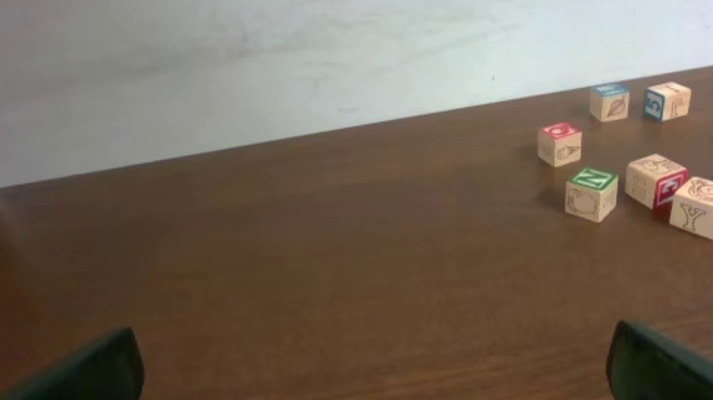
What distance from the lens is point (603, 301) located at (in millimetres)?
301

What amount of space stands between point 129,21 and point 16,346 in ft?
1.25

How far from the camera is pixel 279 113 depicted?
63.8 cm

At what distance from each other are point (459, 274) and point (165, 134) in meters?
0.47

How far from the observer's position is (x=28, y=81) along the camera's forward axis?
61.4cm

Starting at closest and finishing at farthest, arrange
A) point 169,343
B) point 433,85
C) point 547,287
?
point 547,287
point 169,343
point 433,85

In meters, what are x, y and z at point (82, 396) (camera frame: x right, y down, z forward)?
(-0.044, 0.032, 0.080)

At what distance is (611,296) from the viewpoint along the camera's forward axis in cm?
30.2

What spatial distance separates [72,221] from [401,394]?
0.45 meters

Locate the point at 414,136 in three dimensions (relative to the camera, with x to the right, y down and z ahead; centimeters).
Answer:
(6.9, -7.5, 56.0)

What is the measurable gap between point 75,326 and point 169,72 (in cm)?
34.1

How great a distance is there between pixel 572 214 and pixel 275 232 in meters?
0.26

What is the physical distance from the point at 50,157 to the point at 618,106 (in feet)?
2.38

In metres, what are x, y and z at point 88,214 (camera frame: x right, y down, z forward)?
(-0.305, 0.016, 0.557)

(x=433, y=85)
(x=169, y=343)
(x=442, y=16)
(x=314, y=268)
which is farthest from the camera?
(x=433, y=85)

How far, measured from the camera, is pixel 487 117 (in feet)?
1.85

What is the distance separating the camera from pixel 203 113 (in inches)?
25.03

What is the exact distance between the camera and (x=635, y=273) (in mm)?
313

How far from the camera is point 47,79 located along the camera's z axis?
0.61 metres

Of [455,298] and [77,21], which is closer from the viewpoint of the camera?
[455,298]

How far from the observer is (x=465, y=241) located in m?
0.38

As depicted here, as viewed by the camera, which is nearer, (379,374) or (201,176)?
(379,374)

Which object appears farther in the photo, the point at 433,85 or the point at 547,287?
the point at 433,85
